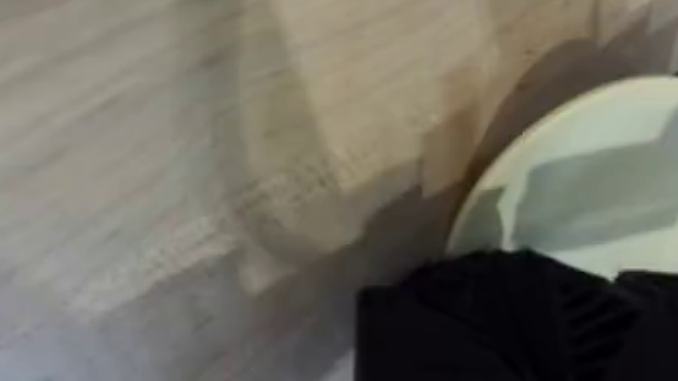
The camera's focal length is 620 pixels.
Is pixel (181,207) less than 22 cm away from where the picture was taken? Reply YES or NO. YES
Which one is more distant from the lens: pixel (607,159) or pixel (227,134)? Pixel (607,159)
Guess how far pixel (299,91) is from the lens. 12.7 cm
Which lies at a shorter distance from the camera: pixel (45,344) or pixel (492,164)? Pixel (45,344)
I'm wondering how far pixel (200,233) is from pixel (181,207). 0.8 cm
